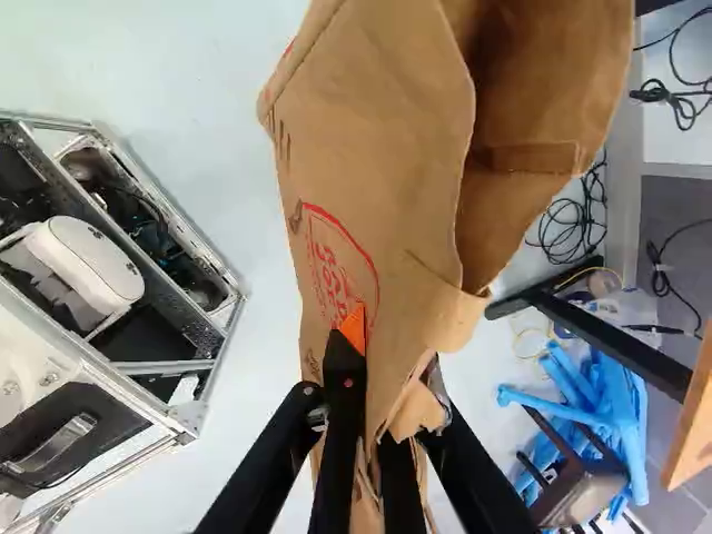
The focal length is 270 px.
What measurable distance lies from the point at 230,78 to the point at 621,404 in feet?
5.748

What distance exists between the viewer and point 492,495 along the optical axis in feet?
0.274

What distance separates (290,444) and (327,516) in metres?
0.031

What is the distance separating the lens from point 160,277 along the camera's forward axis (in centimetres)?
52.9

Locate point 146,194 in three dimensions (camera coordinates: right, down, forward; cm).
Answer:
(-55.9, -21.7, 66.6)

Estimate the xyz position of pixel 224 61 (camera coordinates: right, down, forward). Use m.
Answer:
(-0.351, -0.537, 0.641)

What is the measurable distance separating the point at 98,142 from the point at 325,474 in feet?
2.903

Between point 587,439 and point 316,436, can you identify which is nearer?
point 316,436

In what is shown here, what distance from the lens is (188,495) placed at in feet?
3.907

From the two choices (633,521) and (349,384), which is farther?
(633,521)

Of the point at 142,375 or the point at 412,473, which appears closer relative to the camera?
the point at 412,473

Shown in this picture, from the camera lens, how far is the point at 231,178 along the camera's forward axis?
0.758 m

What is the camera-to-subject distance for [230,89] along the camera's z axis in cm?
66.7

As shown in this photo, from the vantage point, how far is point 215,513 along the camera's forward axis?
0.079m

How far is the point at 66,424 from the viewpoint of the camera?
0.371 meters

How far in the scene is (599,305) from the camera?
1.088m

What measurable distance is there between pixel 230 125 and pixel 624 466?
6.866 ft
